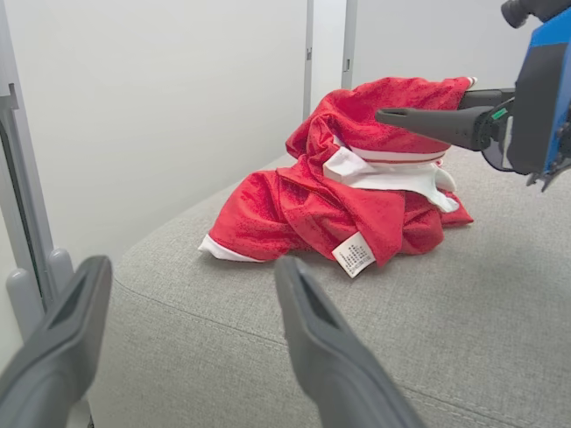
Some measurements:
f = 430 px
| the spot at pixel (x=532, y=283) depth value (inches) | 13.4 |
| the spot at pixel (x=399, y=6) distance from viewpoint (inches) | 46.2 |
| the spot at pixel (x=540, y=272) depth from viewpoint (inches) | 13.8 |
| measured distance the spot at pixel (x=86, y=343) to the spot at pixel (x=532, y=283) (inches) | 13.4 |
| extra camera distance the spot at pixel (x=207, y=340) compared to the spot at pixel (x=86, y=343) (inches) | 10.0 |
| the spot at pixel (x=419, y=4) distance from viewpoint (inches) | 45.5 |
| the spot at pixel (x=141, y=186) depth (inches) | 32.2 |
